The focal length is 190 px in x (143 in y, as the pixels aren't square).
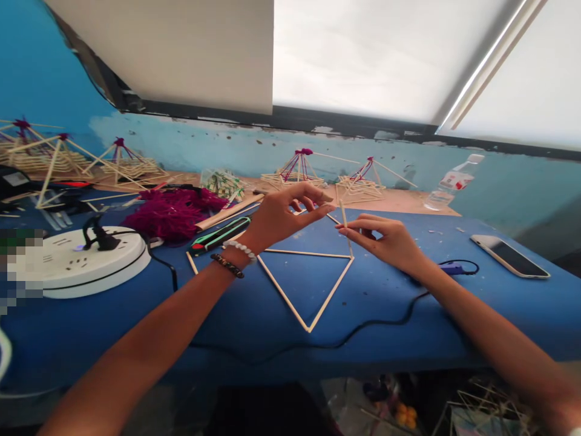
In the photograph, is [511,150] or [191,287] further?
[511,150]

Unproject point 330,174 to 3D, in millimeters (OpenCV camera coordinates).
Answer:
(165, -231, 778)

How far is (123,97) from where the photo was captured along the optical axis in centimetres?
58.1

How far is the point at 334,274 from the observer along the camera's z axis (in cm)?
33.3

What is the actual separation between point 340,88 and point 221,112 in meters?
0.369

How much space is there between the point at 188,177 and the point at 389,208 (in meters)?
0.689

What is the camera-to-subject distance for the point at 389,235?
10.06 inches

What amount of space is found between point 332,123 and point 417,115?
0.280 metres

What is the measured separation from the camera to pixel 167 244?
1.255 feet

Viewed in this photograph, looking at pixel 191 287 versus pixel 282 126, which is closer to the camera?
pixel 191 287

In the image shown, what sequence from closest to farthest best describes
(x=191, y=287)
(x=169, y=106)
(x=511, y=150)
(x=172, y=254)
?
(x=191, y=287) < (x=172, y=254) < (x=169, y=106) < (x=511, y=150)

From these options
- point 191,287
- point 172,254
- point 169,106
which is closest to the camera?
point 191,287

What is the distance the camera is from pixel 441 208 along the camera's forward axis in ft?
2.052

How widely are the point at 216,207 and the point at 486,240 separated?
27.57 inches

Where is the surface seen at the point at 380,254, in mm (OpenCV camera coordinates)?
(128, 68, 264)

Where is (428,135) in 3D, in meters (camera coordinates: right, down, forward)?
(0.494, -0.389, 0.665)

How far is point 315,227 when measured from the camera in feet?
1.511

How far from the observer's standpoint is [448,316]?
0.264 metres

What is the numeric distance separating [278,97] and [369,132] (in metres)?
0.322

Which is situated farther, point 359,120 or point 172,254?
point 359,120

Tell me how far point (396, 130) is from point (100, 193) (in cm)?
92.3

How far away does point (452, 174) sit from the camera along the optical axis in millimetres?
551

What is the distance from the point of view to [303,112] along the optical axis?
60.8 centimetres
